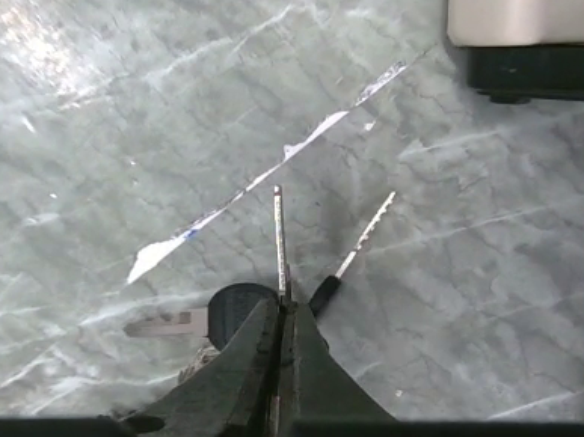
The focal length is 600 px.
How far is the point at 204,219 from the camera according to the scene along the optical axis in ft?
0.609

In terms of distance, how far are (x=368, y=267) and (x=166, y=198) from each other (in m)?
0.068

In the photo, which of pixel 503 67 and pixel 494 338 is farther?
pixel 494 338

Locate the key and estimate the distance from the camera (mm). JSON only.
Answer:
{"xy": [279, 237], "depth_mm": 185}

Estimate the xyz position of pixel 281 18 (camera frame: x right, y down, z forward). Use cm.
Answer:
(-0.3, -5.6, 16.9)

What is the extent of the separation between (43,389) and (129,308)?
44 mm

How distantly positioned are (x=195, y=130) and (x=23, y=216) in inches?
2.34

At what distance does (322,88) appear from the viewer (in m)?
0.176

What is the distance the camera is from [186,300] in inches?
7.63

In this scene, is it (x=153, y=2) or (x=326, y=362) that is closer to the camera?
(x=326, y=362)

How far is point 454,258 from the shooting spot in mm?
195

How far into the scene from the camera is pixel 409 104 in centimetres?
17.9

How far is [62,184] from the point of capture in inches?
7.08

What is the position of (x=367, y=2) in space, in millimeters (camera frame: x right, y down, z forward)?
(21, -61, 169)

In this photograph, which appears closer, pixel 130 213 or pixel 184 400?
pixel 184 400

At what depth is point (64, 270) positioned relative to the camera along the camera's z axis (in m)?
0.188

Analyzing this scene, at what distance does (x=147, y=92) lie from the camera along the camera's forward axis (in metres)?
0.173

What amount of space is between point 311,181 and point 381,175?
0.022 m
